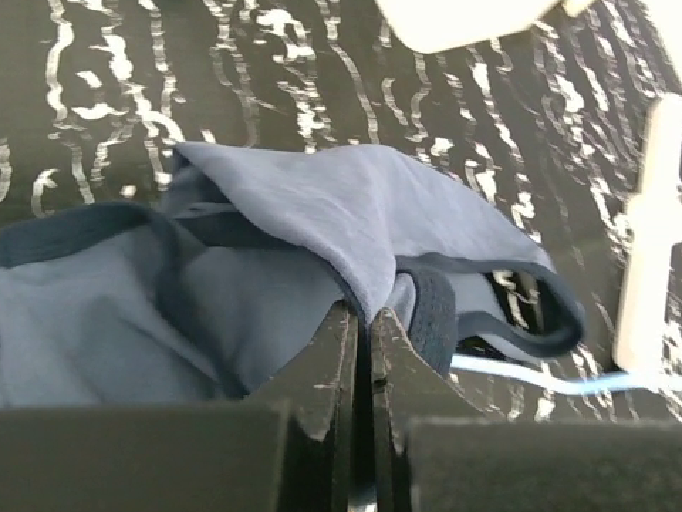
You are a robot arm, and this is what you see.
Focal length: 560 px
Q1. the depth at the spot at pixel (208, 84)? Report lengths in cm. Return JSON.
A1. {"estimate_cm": 34.4}

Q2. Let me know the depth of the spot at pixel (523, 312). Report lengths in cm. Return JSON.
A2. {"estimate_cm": 40.2}

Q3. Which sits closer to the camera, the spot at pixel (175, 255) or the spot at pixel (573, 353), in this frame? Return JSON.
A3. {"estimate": "spot at pixel (175, 255)"}

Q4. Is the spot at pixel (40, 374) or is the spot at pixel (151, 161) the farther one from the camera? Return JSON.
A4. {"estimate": "spot at pixel (151, 161)"}

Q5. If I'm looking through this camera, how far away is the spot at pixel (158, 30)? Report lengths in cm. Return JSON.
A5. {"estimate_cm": 34.0}

